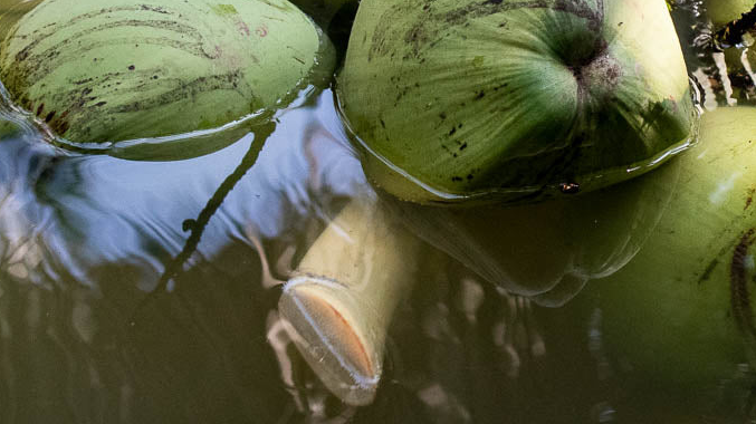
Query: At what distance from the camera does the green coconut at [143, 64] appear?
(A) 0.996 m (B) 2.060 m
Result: A
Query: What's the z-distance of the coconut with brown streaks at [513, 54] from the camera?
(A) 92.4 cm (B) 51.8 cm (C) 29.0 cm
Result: A
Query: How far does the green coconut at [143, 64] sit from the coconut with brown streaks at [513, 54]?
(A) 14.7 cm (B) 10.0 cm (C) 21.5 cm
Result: C
